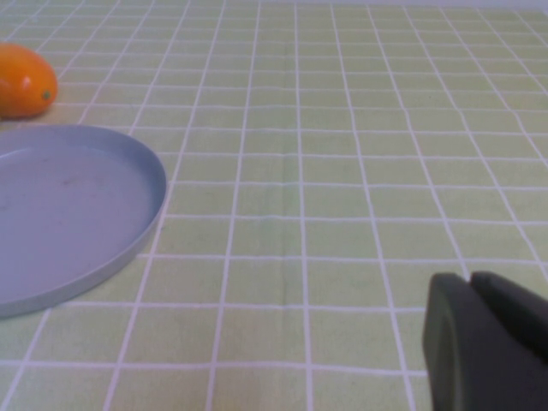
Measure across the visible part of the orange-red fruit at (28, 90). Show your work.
Physical span ≈ 6.3 cm
Endpoints: (28, 49), (28, 116)
Span in pixels = 116 - 49 = 67 px
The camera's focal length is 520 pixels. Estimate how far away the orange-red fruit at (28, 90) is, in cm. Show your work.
Depth = focal length × physical span / span in pixels = 520 × 6.3 / 67 = 48.9 cm
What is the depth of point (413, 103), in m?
0.551
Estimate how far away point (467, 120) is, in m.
0.521
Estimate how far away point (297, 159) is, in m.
0.459
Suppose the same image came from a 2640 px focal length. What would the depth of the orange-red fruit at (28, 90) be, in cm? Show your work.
Depth = focal length × physical span / span in pixels = 2640 × 6.3 / 67 = 248.2 cm
